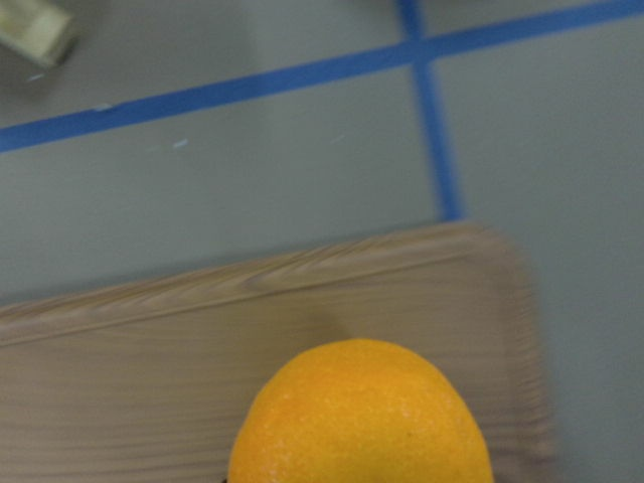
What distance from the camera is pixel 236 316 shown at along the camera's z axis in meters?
0.181

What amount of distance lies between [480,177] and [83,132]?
6.73 inches

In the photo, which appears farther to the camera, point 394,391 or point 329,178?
point 329,178

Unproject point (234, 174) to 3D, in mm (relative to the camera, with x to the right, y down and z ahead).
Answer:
(-37, -29, 199)

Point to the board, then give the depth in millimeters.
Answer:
(151, 352), 179 millimeters

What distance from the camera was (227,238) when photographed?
197 millimetres

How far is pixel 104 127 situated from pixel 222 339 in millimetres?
103

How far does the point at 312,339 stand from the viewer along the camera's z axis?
0.183 m

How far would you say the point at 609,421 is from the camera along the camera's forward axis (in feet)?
0.660

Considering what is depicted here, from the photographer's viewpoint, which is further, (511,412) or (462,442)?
(511,412)

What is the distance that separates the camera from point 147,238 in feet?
0.641

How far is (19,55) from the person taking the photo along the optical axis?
0.195 m

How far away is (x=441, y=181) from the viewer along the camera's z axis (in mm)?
203

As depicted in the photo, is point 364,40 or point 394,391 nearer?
point 394,391

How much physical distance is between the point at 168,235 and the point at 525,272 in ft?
0.487

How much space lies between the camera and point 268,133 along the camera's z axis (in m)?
0.201

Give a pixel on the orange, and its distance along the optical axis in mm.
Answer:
(362, 418), 134 mm

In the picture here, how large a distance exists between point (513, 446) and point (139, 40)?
229 mm

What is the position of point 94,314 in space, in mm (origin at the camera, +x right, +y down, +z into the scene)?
(-88, 27, 179)
